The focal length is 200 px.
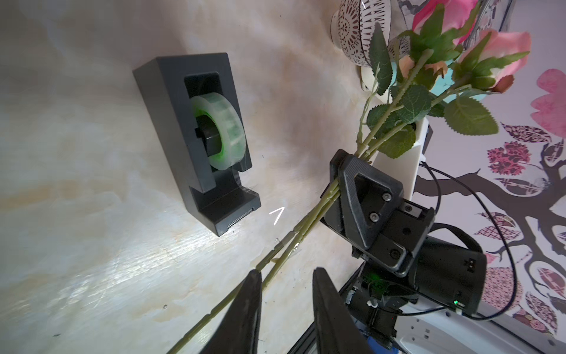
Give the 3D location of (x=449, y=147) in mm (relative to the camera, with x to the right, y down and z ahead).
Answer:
(497, -63, 597)

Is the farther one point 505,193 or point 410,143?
point 505,193

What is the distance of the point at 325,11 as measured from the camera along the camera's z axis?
0.280 meters

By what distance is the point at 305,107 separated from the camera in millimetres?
284

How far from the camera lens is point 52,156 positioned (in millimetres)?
117

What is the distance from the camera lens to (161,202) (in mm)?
165

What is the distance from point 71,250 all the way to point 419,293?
30.8 cm

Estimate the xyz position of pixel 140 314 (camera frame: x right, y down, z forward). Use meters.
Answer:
(-0.123, 0.115, 0.168)

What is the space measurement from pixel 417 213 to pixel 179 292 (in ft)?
0.775

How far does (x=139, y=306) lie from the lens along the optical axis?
0.546 ft

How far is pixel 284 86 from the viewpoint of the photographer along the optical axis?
0.248 m

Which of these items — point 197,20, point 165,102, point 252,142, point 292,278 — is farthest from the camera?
point 292,278

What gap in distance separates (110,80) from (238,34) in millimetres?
114

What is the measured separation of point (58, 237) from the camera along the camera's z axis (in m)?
0.124

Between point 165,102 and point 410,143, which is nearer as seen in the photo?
point 165,102

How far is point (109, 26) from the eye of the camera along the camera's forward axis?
0.411ft

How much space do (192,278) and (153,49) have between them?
0.629 ft

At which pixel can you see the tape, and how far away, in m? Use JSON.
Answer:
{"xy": [220, 132], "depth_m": 0.123}
